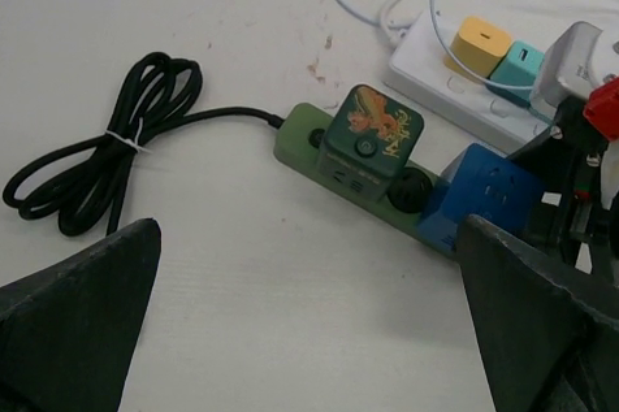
From the fingertips, how far forward (along the gripper axis) is the dark green cube plug? A rough figure will do. Answer: 14 centimeters
Forward distance along the gripper's axis, fingertips to the green socket strip? A rough figure will do. Answer: 18 centimeters
Hey, is the hand aimed at the dark green cube plug to within about 5 centimeters? Answer: no
Is the gripper currently to the right of the green socket strip, so that it must move left? Answer: yes
